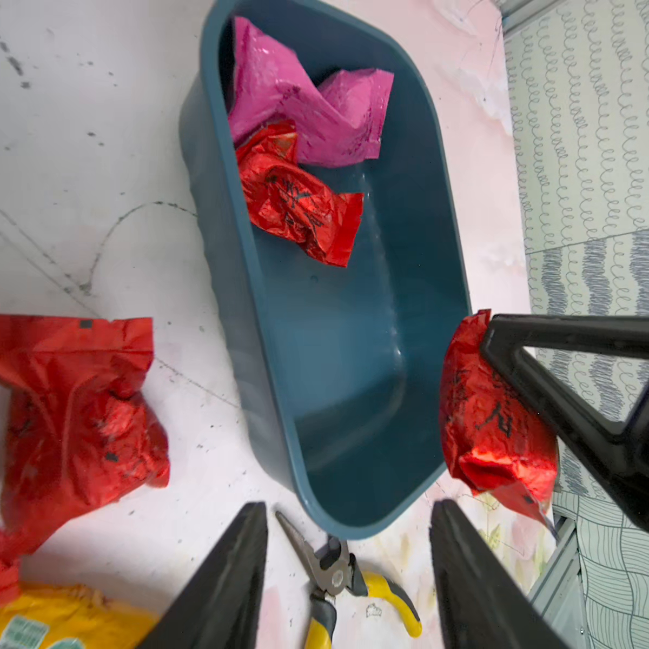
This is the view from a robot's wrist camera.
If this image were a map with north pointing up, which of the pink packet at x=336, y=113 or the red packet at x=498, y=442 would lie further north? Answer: The pink packet.
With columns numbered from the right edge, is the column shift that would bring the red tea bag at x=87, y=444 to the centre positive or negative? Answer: Negative.
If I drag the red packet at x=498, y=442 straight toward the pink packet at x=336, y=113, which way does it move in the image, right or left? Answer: Left.
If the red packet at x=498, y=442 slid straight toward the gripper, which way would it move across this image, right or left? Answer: Left.
